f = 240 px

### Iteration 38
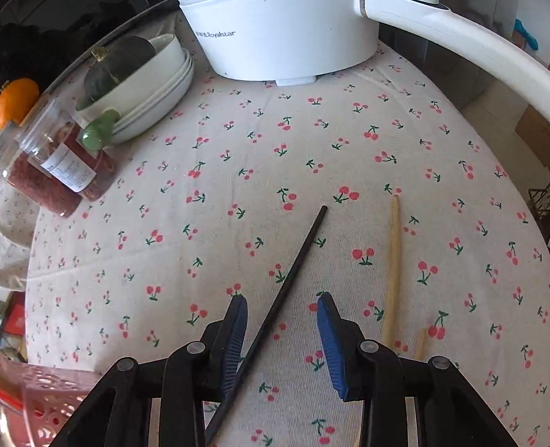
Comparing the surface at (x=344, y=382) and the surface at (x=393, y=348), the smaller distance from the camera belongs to the surface at (x=344, y=382).
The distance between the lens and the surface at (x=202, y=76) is 27.5 centimetres.
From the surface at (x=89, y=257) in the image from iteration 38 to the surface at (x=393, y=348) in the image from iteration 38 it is 26.5 centimetres.

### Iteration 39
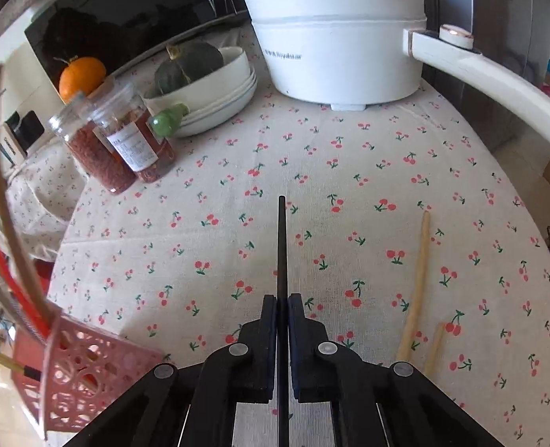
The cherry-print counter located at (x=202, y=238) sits 20.5 centimetres from the camera.
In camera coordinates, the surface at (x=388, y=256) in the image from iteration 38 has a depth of 13.7 centimetres.
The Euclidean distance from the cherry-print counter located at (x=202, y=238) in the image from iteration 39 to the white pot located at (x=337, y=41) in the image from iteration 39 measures 22.6 centimetres.
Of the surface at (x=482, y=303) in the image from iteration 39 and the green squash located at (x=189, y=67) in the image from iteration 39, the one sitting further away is the green squash located at (x=189, y=67) in the image from iteration 39.
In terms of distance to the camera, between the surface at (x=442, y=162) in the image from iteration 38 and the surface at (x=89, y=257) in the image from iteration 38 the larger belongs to the surface at (x=89, y=257) in the image from iteration 38.
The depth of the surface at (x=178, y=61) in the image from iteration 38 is 21.4 centimetres.
